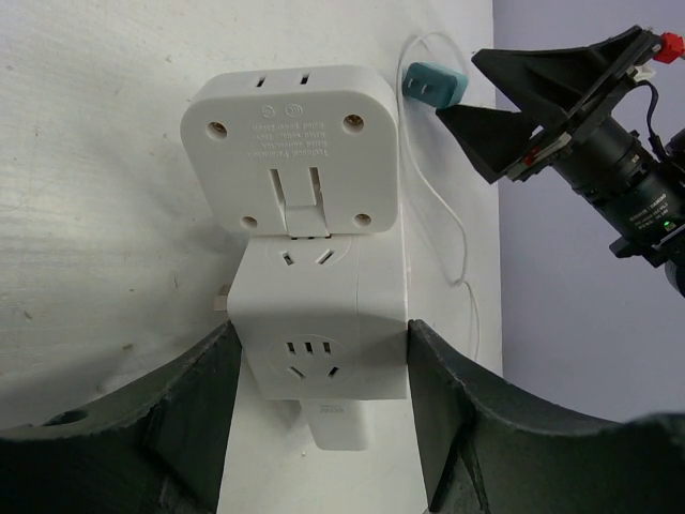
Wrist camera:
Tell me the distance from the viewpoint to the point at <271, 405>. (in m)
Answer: About 0.206 m.
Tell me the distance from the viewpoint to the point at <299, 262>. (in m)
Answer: About 0.140 m.
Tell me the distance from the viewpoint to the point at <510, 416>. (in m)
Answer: About 0.070 m.
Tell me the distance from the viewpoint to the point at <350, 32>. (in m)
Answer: About 0.285 m.
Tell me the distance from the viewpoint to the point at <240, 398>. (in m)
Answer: About 0.189 m.
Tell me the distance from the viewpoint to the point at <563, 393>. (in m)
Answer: About 0.665 m.
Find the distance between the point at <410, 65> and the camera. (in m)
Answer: About 0.352 m.
